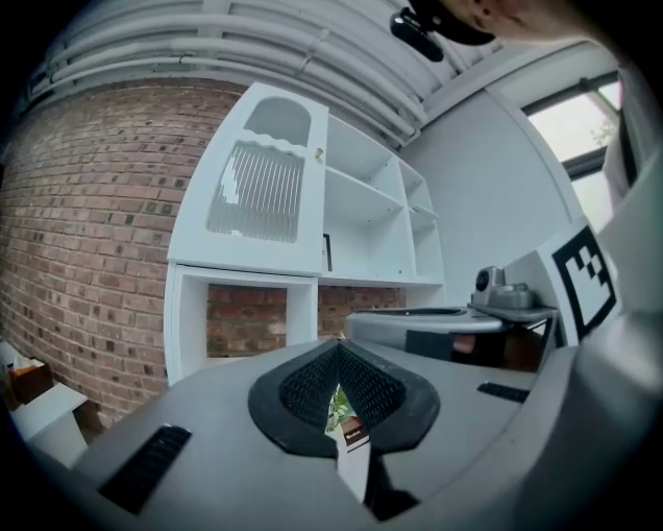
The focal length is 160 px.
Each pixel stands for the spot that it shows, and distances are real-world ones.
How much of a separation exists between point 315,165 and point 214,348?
663mm

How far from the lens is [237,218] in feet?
0.882

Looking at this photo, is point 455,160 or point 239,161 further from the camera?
point 455,160

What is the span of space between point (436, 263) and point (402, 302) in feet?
1.013

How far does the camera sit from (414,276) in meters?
0.553

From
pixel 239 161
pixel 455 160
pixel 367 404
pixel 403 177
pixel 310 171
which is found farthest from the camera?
pixel 455 160

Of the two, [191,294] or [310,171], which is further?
[310,171]

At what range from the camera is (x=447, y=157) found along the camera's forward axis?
0.923 m

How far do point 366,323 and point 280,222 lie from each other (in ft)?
0.908

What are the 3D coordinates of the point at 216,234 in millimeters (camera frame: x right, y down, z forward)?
(-206, -56, 243)

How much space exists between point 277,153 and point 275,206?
15.3 centimetres

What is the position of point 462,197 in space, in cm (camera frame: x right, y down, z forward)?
(91.2, -47.4, 85.4)

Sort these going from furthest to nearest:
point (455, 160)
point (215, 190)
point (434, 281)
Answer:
point (455, 160), point (434, 281), point (215, 190)

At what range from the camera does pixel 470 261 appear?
2.633 ft

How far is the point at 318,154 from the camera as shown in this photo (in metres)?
0.382

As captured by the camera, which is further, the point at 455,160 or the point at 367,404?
the point at 455,160

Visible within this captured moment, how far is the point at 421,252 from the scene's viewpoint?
78.5 cm

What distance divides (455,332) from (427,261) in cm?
82.1

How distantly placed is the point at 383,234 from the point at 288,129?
0.544m

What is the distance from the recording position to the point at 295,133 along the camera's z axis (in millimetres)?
362

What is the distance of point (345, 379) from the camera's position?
0.096m

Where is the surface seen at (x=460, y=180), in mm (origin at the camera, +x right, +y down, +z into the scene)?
(926, -610, 857)

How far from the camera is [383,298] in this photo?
850mm
